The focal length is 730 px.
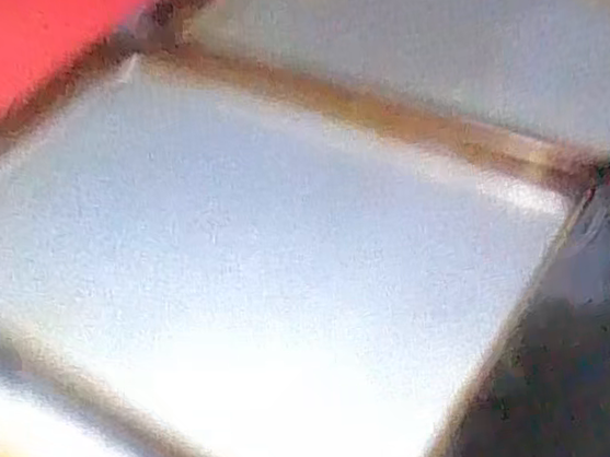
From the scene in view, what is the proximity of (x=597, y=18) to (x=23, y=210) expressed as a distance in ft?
2.432

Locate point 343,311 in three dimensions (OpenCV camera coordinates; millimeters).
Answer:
(44, 97, 828)

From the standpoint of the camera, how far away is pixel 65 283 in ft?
2.620

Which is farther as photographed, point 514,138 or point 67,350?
point 67,350

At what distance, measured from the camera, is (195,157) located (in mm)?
825

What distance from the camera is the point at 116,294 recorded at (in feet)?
2.681

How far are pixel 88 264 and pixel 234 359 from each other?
195 millimetres

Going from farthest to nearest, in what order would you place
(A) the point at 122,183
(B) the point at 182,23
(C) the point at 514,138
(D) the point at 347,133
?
(B) the point at 182,23 → (A) the point at 122,183 → (D) the point at 347,133 → (C) the point at 514,138

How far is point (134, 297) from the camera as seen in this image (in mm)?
823

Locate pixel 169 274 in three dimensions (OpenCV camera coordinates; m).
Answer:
(-0.153, 0.056, 0.826)

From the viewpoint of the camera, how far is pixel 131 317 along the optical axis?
80.8 cm

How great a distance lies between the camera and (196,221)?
0.815 meters

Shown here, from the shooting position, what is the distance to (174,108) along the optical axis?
866mm

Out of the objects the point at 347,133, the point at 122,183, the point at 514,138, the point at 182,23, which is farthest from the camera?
the point at 182,23

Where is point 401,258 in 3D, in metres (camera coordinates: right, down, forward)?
(0.106, 0.036, 0.794)

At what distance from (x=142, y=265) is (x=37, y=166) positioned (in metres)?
0.158

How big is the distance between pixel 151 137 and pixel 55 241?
0.161 meters

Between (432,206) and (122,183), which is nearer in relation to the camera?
(432,206)

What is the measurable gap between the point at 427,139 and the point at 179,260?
30.9 centimetres

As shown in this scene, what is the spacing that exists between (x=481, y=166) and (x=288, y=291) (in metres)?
0.255

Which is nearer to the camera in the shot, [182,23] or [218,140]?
[218,140]

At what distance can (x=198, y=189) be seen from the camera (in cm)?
81.4

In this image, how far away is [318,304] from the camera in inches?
32.29
